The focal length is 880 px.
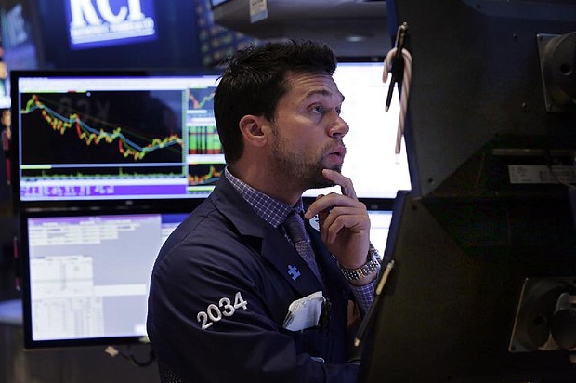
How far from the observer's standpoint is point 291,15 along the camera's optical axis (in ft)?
8.74

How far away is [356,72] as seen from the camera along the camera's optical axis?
102 inches

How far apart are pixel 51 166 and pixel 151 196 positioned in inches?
11.9

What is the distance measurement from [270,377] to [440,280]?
46 cm

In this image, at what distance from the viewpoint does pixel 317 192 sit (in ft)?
8.43

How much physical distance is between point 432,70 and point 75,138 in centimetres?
171

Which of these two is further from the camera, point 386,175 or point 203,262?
point 386,175

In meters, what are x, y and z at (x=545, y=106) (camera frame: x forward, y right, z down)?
(1.12, 0.33, -0.11)

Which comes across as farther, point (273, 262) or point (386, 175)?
point (386, 175)

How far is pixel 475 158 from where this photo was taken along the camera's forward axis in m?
1.09

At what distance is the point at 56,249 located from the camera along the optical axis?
2576 mm

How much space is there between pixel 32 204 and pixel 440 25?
1774mm

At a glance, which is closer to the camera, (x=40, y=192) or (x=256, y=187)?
(x=256, y=187)

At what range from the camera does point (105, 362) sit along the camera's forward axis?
109 inches

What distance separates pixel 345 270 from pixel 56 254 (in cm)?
111

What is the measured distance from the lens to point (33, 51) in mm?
4850

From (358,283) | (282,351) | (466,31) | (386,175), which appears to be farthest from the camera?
(386,175)

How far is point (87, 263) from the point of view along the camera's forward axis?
2600 millimetres

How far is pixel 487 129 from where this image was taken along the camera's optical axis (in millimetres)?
1095

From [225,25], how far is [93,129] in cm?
56

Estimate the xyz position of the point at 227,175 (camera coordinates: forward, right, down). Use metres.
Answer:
(1.85, -0.13, -0.03)

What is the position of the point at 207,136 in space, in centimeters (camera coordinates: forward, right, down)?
(263, -24, -16)

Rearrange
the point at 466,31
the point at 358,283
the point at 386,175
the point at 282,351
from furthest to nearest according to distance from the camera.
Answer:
the point at 386,175
the point at 358,283
the point at 282,351
the point at 466,31
